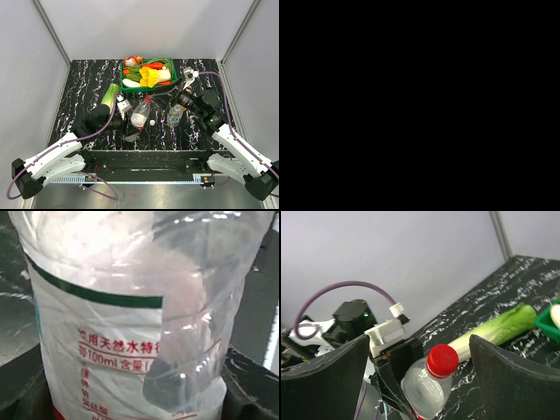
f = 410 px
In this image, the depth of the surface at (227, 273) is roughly 0.067 m.
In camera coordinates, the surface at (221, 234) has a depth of 0.063 m.
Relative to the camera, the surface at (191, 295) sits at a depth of 0.063 m.
